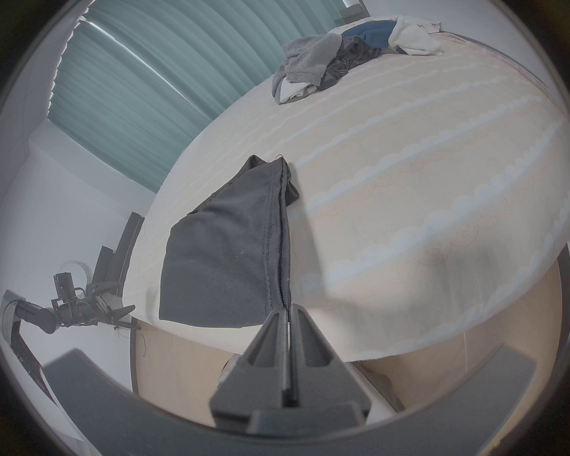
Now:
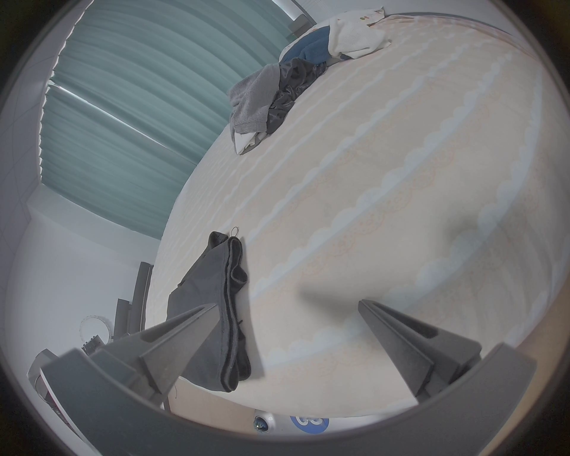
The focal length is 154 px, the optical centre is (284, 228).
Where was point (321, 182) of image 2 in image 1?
[387, 125]
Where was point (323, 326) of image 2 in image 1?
[401, 229]
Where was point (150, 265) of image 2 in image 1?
[141, 217]
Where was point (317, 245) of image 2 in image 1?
[388, 165]
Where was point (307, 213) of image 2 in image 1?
[374, 143]
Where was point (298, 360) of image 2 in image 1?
[371, 270]
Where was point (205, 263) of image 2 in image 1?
[239, 182]
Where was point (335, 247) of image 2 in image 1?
[406, 167]
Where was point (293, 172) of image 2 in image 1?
[355, 116]
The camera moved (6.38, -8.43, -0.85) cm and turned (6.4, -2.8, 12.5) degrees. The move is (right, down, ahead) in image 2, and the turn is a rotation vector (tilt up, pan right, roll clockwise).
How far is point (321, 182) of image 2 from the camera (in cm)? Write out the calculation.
In image 1: (387, 125)
Lens distortion: too large to triangulate
Depth by eye ≈ 16.3 cm
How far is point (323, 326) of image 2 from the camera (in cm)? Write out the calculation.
In image 1: (401, 229)
Lens distortion: too large to triangulate
Depth by eye ≈ 10.5 cm
